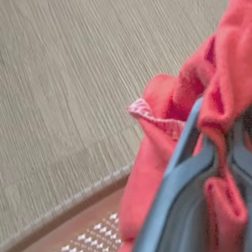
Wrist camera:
Input: depth of the spot at pixel <48, 202>
A) 17 inches
B) 12 inches
Output: A) 17 inches
Input: Need the farther of the spot at pixel <155, 4> and the spot at pixel <61, 229> from the camera.
A) the spot at pixel <155, 4>
B) the spot at pixel <61, 229>
Output: A) the spot at pixel <155, 4>
Input: What distance is there between the spot at pixel <48, 202> and the spot at pixel <46, 40>?
A) 14 inches
B) 8 inches
Output: B) 8 inches
Input: Tell me how far into the scene the spot at pixel <29, 41> sits, measured from the camera.
A) 40 inches
B) 4 inches
C) 9 inches
D) 19 inches
Output: D) 19 inches
Input: Which is nearest the camera out of the spot at pixel <46, 40> and the spot at pixel <37, 247>?
A) the spot at pixel <37, 247>
B) the spot at pixel <46, 40>
Output: A) the spot at pixel <37, 247>
Input: distance camera the spot at pixel <109, 154>
A) 17 inches
B) 9 inches
C) 29 inches
Output: A) 17 inches
